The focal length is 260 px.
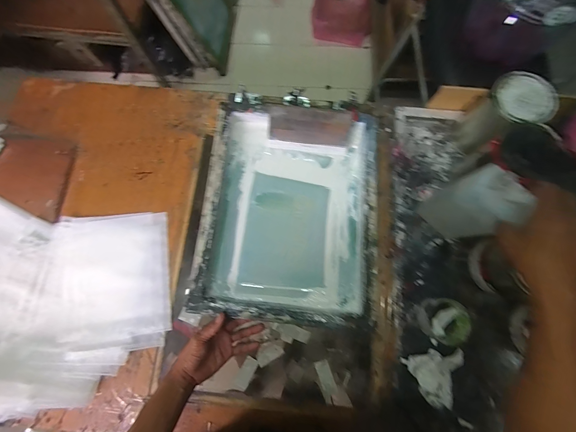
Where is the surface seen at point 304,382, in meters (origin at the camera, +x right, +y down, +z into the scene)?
(0.032, 0.329, 0.517)

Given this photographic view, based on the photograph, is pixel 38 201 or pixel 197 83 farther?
pixel 197 83

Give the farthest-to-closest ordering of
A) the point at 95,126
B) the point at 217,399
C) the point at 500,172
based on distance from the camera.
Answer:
the point at 95,126 → the point at 217,399 → the point at 500,172

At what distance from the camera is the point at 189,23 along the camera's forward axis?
138.6 cm

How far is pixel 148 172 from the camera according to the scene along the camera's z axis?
61.2 centimetres

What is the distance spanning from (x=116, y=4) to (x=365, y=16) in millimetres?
1436

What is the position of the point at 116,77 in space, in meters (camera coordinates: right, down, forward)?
(-1.093, -0.879, 1.665)

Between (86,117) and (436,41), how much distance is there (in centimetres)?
104.8

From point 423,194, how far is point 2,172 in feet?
3.12

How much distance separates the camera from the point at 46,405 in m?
0.47

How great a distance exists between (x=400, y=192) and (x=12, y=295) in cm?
83.5

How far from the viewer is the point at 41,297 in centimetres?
53.3

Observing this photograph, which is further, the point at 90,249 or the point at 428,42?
the point at 428,42

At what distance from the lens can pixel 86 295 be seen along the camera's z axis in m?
0.54

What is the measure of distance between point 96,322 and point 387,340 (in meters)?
0.58

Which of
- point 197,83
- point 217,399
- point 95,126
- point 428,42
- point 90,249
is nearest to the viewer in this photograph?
point 217,399

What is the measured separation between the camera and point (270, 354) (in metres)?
0.53

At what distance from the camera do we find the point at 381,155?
61.6 cm

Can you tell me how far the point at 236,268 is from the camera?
0.54 meters

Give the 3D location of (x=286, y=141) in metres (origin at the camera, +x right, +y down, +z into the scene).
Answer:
(-0.004, -0.171, 0.602)

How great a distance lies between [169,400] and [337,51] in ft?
6.85

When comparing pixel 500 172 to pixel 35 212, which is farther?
pixel 35 212

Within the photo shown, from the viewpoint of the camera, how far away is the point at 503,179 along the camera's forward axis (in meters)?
0.38
